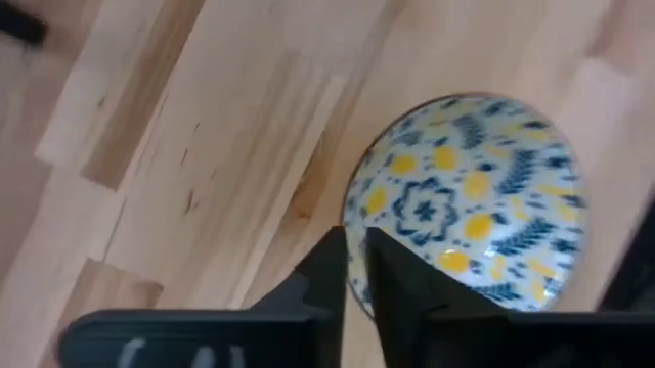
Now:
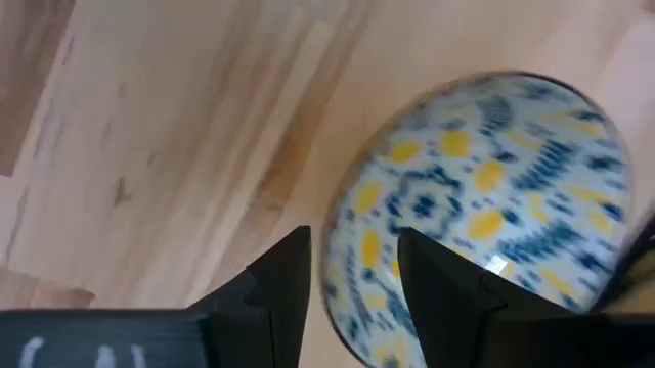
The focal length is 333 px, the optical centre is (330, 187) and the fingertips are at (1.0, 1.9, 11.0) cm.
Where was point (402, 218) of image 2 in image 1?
[407, 221]
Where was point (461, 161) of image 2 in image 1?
[451, 173]
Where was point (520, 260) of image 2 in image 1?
[508, 253]
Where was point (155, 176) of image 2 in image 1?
[215, 188]
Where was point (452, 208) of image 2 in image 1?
[449, 212]
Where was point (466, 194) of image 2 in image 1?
[459, 201]
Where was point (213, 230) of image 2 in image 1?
[257, 234]
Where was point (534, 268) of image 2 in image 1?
[521, 258]
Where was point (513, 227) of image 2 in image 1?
[502, 227]
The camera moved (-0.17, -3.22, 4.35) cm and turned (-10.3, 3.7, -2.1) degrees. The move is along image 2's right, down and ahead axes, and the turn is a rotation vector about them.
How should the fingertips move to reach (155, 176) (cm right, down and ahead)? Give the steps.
In image 1: (215, 188)
Lens distortion: small
Without the rotation = (215, 188) rotated by (10.3, -3.7, 2.1) degrees = (189, 122)
Shift in y = 122 - 176 = -54 px
Pixels from centre = 122 - 187 = -65 px
Depth = (focal length · move down - pixels from centre · move ahead) / shift = (333 · (-3.22) - (-65) · 4.35) / (-54) = (-1072.26 - (-282.75)) / (-54) = -789.51 / (-54) = 14.6 cm
Right of the camera = (x - centre x) · depth / focal length = (155 - 330) · 14.6 / 333 = -7.7 cm
Down from the camera = (y - centre y) · depth / focal length = (176 - 187) · 14.6 / 333 = -0.5 cm
From the fingertips = (right, down, depth) - fingertips = (-7.7, -0.5, 14.6) - (1.0, 1.9, 11.0) = (-8.7, -2.4, 3.6) cm
Is that point where the fingertips would close? no
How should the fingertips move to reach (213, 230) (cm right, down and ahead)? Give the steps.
In image 1: (257, 234)
Lens distortion: small
Without the rotation = (257, 234) rotated by (10.3, -3.7, 2.1) degrees = (234, 171)
Shift in y = 171 - 230 = -59 px
Pixels from centre = 171 - 187 = -16 px
Depth = (focal length · move down - pixels from centre · move ahead) / shift = (333 · (-3.22) - (-16) · 4.35) / (-59) = (-1072.26 - (-69.6)) / (-59) = -1002.66 / (-59) = 17.0 cm
Right of the camera = (x - centre x) · depth / focal length = (213 - 330) · 17.0 / 333 = -6.0 cm
Down from the camera = (y - centre y) · depth / focal length = (230 - 187) · 17.0 / 333 = 2.2 cm
From the fingertips = (right, down, depth) - fingertips = (-6.0, 2.2, 17.0) - (1.0, 1.9, 11.0) = (-7.0, 0.3, 6.0) cm
Is that point where the fingertips would close? no
